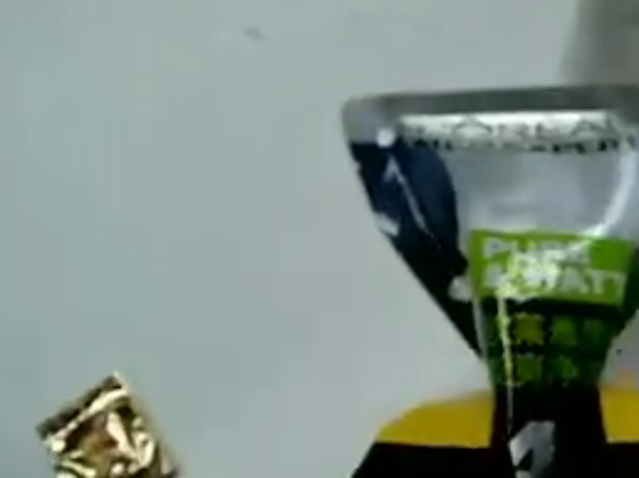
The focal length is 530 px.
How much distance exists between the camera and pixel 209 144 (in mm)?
370

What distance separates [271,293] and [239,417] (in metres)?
0.070

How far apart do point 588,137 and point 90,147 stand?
37.5 cm

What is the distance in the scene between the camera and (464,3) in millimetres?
475

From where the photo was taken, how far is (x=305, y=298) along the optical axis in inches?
10.78

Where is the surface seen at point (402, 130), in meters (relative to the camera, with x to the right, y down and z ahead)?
(0.024, -0.032, 0.150)

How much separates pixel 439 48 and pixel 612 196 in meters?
0.343

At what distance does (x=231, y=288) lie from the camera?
0.286 m

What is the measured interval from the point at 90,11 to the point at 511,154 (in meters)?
0.640

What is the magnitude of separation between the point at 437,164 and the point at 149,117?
1.072 ft

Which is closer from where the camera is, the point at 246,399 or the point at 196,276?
the point at 246,399

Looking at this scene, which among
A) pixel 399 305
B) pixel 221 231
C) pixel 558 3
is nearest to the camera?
pixel 399 305

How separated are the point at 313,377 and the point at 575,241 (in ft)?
0.537

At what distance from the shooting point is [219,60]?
44.8 centimetres

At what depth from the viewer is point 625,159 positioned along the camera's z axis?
0.393ft

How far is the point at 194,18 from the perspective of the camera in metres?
0.521

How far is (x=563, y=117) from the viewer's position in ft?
0.428

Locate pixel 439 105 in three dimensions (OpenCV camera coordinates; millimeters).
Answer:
(34, -39, 147)

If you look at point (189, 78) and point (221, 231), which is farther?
point (189, 78)

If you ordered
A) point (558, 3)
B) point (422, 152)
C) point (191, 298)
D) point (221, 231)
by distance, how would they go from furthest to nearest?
point (558, 3) → point (221, 231) → point (191, 298) → point (422, 152)

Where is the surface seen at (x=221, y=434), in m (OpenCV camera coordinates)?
(-0.052, 0.089, 0.233)

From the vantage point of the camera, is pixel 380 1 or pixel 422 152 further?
pixel 380 1

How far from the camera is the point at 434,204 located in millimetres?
134
